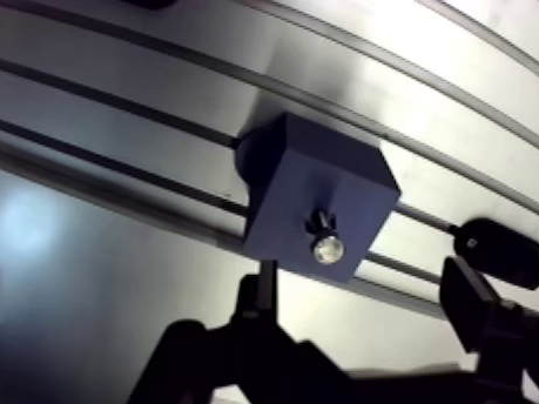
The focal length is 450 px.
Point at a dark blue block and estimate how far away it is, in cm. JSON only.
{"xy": [311, 170], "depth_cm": 25.5}
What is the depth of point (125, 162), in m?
0.33
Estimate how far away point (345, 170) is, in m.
0.26
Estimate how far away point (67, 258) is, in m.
0.36
